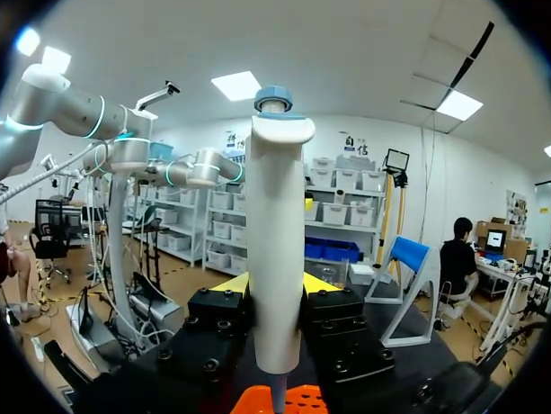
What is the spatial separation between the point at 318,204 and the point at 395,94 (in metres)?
1.794

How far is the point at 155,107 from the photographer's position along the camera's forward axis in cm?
269.5

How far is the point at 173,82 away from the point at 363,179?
288.8 centimetres

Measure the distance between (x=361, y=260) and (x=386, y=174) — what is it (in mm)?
1067

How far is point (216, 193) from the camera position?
2.593 m

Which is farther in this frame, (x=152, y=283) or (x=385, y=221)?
(x=385, y=221)

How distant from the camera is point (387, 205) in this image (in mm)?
1828

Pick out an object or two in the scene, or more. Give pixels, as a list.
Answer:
- white pipette (276, 238)
- bin (296, 403)

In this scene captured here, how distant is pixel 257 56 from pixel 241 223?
2.369m

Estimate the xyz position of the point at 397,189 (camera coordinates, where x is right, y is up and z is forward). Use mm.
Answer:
(1760, 248, 2319)

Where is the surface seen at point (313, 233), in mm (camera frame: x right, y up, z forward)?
(553, -389, 2730)

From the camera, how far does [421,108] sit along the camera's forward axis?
1780mm

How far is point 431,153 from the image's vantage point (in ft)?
7.114

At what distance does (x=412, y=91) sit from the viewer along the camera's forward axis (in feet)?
5.019

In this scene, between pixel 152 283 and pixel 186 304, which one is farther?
pixel 186 304

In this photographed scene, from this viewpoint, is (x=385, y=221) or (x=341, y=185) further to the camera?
(x=341, y=185)

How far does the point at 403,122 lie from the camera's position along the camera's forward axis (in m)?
2.324

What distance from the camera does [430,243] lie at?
2.124 metres
